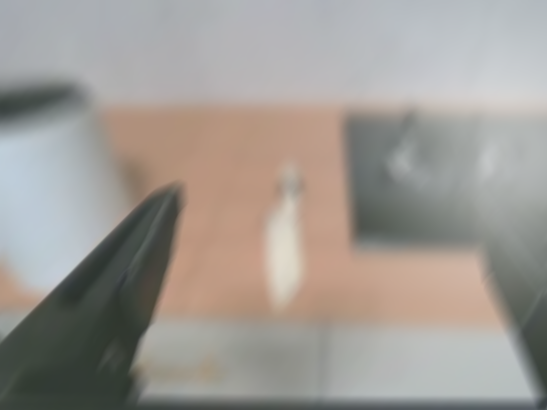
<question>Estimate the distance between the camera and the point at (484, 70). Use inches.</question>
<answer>31.2 in.</answer>
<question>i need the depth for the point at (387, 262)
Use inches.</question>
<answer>18.3 in.</answer>
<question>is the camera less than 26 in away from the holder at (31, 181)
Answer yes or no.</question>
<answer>Yes.</answer>
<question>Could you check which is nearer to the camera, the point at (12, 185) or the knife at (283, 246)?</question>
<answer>The point at (12, 185).</answer>
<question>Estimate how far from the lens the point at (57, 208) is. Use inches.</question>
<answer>15.1 in.</answer>
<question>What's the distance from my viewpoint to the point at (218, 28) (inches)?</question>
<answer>31.6 in.</answer>
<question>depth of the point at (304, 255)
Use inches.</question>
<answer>19.1 in.</answer>
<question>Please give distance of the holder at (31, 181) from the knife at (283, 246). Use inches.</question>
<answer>11.0 in.</answer>
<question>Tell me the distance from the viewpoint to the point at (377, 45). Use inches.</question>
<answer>30.8 in.</answer>
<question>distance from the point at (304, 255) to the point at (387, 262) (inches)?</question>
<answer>4.2 in.</answer>
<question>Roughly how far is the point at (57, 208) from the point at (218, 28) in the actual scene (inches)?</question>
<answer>22.6 in.</answer>
